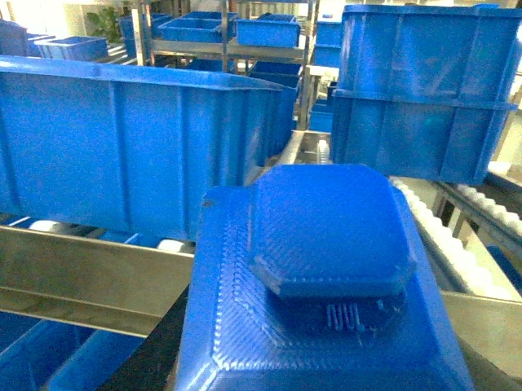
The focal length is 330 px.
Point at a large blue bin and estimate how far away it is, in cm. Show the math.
Position in the image: (117, 147)
Endpoints: (128, 231), (141, 67)
Size in pixels = √((141 - 128)² + (231 - 67)²) = 165 px
Real size ≈ 16.7 cm
Distance from the camera = focal length · real size / size in pixels = 330 · 16.7 / 165 = 33.4 cm
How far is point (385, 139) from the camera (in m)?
0.69
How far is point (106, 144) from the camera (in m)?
0.32
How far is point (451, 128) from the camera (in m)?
0.66
